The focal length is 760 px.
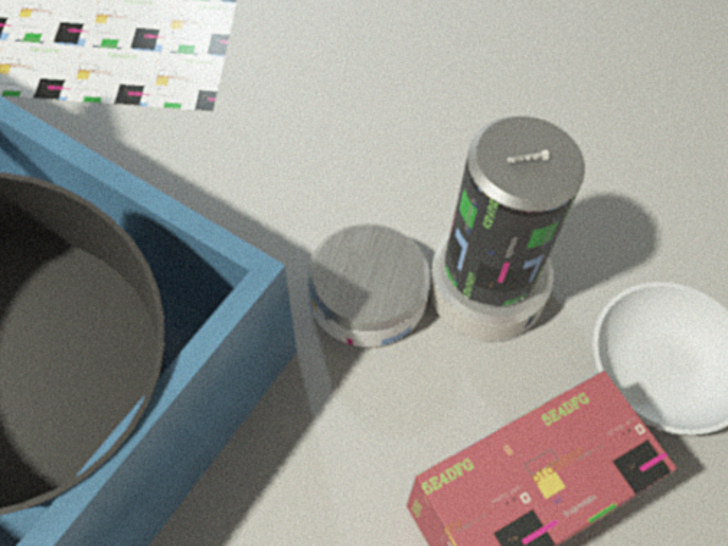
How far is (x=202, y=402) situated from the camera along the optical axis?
42.1 cm

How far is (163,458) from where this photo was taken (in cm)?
41.3

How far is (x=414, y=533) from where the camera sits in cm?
47.0

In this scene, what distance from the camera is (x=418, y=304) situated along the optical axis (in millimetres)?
513

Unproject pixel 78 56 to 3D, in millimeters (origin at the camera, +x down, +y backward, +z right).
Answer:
(-183, -659, -241)

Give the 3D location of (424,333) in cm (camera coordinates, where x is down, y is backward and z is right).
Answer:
(4.3, -53.8, 4.3)

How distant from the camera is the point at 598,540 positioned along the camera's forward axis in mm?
469

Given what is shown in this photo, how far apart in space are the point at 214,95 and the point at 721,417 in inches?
18.07

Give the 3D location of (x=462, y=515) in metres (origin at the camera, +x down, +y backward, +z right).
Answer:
(0.130, -0.401, 0.053)

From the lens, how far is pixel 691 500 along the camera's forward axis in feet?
1.583

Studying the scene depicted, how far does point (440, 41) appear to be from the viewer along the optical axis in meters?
0.680

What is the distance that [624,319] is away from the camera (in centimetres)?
53.2

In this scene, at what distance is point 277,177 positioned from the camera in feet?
1.975
